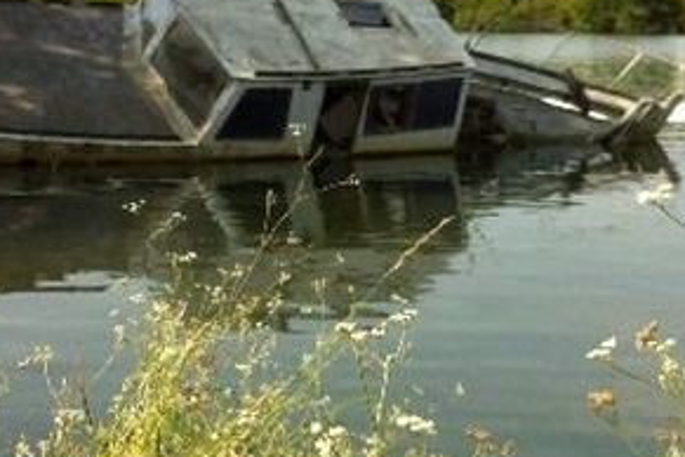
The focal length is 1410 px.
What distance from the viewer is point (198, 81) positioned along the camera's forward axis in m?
28.8

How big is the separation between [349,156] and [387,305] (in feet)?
52.0

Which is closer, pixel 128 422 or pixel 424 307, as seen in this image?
pixel 128 422

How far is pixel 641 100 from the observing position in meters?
35.1

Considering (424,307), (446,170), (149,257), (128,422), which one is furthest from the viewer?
(446,170)

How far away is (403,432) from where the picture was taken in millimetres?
9756

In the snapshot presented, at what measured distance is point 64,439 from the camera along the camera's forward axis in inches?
249

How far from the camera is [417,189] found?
2752 cm

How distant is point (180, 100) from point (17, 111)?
3367 mm

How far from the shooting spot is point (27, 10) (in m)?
30.6

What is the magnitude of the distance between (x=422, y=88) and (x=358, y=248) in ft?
38.8

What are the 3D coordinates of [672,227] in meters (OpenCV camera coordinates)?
(5.23, -0.02, 22.27)

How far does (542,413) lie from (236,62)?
692 inches

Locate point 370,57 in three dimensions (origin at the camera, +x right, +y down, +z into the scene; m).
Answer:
(0.61, -3.65, 30.26)

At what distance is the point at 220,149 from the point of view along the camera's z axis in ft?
94.0

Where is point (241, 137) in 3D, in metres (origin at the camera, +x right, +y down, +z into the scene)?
(-2.06, -1.84, 28.79)

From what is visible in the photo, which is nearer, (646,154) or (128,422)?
(128,422)

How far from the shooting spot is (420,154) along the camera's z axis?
3277 cm

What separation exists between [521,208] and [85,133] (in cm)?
873

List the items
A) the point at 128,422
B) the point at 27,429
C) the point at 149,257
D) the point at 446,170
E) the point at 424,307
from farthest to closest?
the point at 446,170 > the point at 149,257 > the point at 424,307 > the point at 27,429 > the point at 128,422

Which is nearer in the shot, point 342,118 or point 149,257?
point 149,257

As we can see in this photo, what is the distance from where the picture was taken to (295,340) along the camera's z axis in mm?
13869

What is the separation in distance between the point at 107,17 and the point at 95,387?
69.7 feet
